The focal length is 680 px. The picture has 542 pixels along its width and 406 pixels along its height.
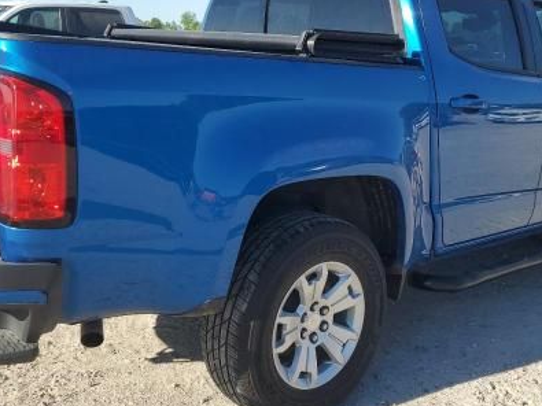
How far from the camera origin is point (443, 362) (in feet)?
11.2

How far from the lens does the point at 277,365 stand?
8.81 ft

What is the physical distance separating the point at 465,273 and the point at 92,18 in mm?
7895

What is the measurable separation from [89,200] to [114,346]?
4.91 ft

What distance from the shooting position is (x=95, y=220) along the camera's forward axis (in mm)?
2150

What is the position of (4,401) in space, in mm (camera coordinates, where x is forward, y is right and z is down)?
(2882, -1122, 835)

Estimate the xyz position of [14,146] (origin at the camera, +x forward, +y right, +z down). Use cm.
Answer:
(205, -77, -17)

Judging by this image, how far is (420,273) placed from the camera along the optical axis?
3390 millimetres

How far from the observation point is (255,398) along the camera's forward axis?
2.66 m

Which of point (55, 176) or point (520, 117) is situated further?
point (520, 117)

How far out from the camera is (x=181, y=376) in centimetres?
315

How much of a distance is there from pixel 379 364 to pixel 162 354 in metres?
1.08

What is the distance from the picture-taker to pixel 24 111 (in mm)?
2026

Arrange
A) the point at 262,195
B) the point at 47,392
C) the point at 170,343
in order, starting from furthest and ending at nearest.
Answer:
the point at 170,343 > the point at 47,392 > the point at 262,195

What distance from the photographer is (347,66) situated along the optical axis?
8.93ft

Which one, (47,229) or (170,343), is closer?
(47,229)

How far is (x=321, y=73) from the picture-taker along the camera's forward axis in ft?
8.63

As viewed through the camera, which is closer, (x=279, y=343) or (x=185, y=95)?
(x=185, y=95)

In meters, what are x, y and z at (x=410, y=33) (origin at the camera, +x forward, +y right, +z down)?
(3.15, 0.66, -0.79)

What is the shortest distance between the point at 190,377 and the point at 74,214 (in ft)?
4.26

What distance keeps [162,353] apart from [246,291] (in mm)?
1018

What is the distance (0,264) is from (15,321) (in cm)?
22

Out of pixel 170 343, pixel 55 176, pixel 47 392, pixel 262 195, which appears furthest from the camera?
pixel 170 343
